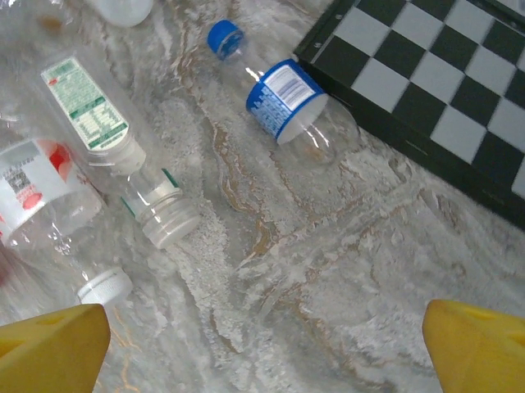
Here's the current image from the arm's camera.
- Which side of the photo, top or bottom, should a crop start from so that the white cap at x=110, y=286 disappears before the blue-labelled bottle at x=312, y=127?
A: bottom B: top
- A: bottom
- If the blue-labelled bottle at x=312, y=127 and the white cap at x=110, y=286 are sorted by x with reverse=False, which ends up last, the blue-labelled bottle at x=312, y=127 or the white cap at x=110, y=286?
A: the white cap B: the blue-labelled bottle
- B: the blue-labelled bottle
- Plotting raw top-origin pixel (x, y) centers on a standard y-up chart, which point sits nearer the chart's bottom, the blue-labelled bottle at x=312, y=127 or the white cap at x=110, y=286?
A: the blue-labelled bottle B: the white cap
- A: the blue-labelled bottle
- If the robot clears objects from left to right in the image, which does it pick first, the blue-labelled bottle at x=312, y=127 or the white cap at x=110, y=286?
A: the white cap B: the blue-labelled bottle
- A: the white cap
